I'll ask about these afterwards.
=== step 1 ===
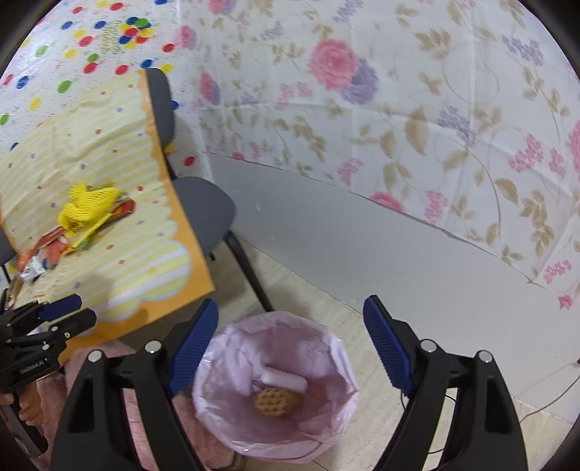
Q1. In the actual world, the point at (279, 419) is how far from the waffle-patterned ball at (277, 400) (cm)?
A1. Going straight from the point at (279, 419) to the waffle-patterned ball at (277, 400) covers 4.5 cm.

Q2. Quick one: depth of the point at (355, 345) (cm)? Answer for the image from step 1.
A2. The point at (355, 345) has a depth from the camera of 61.8 cm.

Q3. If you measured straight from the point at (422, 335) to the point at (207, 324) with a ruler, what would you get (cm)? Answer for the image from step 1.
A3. Taking depth into account, the point at (422, 335) and the point at (207, 324) are 64.0 cm apart.

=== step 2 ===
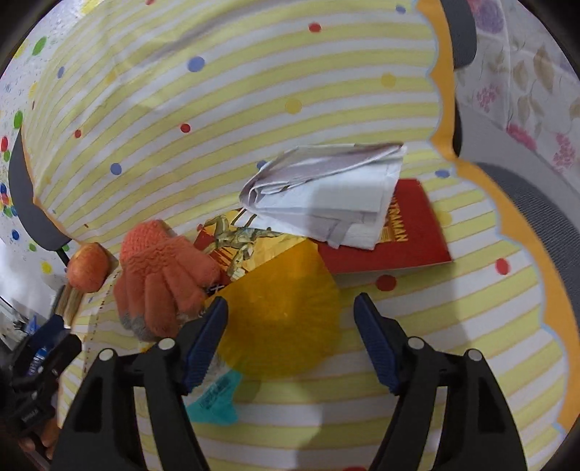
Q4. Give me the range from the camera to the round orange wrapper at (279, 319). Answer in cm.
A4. The distance from the camera to the round orange wrapper at (279, 319) is 11.4 cm.

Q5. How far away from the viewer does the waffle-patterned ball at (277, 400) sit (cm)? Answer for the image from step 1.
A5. The estimated depth of the waffle-patterned ball at (277, 400) from the camera is 38.1 cm.

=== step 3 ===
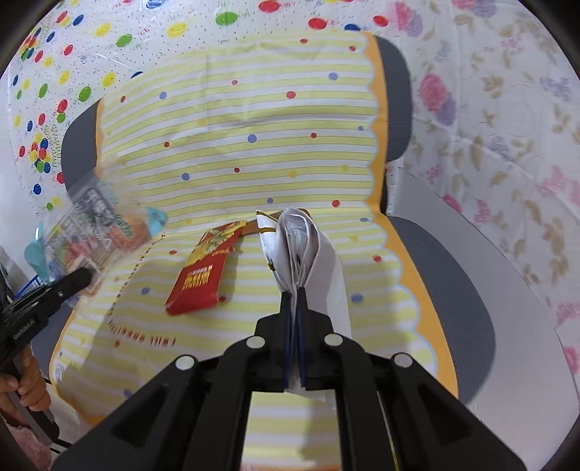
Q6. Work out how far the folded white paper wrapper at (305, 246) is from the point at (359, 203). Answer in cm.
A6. The vector from the folded white paper wrapper at (305, 246) to the point at (359, 203) has a length of 30.2 cm.

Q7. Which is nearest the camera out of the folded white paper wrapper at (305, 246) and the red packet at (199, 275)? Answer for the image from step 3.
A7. Looking at the folded white paper wrapper at (305, 246) and the red packet at (199, 275), what sits nearer the lens is the folded white paper wrapper.

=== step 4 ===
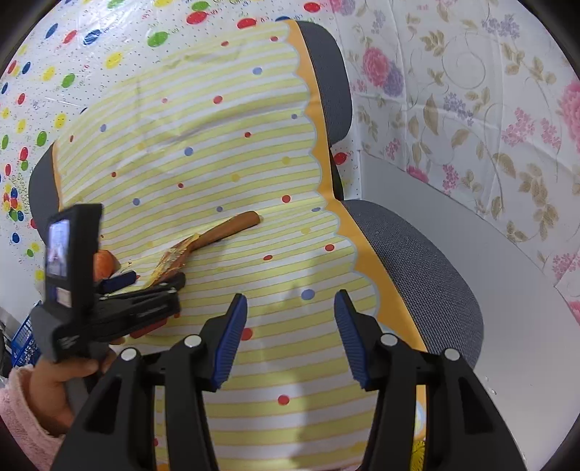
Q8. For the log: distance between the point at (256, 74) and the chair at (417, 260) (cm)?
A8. The Euclidean distance from the point at (256, 74) to the chair at (417, 260) measures 35.0 cm.

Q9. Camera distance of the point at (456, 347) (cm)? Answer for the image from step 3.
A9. Seen from the camera, the point at (456, 347) lies at a depth of 16.6 cm.

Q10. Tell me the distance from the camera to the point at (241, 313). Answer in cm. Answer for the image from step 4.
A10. The depth of the point at (241, 313) is 10.8 cm.

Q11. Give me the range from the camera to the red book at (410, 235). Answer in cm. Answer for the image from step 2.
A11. The z-distance from the camera to the red book at (410, 235) is 12.2 cm.

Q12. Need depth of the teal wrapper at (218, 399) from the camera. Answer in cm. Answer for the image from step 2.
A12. Along the camera's viewing axis, the teal wrapper at (218, 399) is 9.3 cm out.

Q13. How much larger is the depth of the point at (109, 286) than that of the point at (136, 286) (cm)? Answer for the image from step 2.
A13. The front-to-back separation from the point at (136, 286) back to the point at (109, 286) is 9.0 cm.

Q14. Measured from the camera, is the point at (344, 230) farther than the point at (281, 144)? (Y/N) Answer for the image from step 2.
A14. N

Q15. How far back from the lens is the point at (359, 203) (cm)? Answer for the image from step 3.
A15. Relative to the camera, the point at (359, 203) sits at a depth of 40.2 cm.

